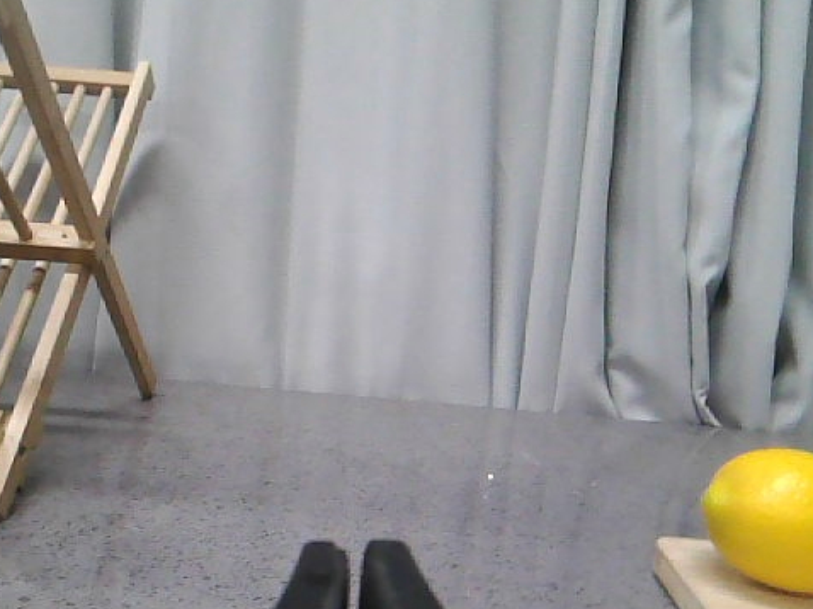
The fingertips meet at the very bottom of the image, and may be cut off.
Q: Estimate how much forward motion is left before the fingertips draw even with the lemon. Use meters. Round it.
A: 0.22 m.
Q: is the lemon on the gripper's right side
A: Yes.
